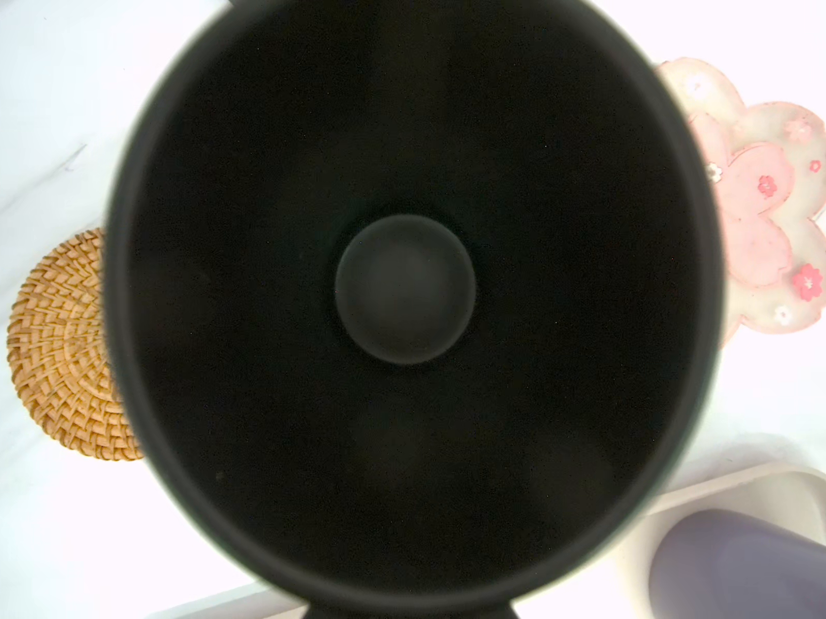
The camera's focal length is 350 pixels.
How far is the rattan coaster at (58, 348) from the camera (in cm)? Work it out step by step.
True span ≈ 9.2 cm
Edge pixels: (46, 255), (84, 455)
Span in pixels = √((84 − 46)² + (455 − 255)²) = 204 px
Distance from the camera = focal length × true span ÷ span in pixels = 350 × 9.2 ÷ 204 = 15.8 cm
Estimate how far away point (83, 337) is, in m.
0.17
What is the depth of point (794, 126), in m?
0.19
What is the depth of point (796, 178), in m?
0.19
